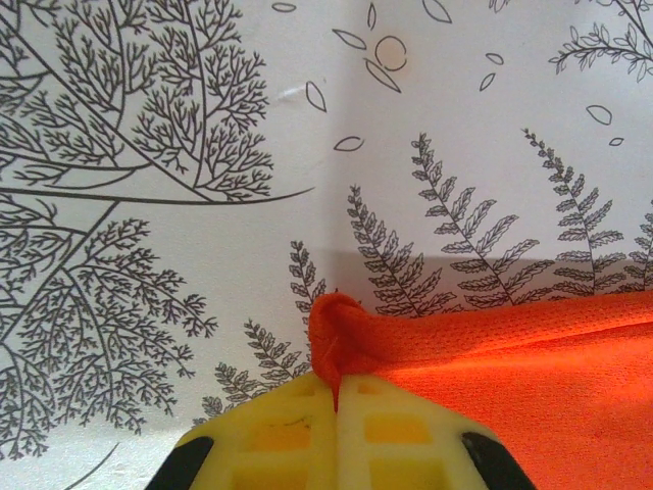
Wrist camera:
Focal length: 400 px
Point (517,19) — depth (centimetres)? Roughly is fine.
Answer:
9cm.
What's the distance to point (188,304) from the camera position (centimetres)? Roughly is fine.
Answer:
9cm.
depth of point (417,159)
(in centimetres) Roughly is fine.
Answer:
9cm.
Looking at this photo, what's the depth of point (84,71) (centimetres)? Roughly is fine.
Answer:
7cm.
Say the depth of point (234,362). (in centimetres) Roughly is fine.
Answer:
9cm.
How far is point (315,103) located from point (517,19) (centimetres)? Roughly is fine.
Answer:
5cm.
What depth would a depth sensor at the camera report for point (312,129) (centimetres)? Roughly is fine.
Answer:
9cm.
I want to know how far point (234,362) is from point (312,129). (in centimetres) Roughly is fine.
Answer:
6cm.
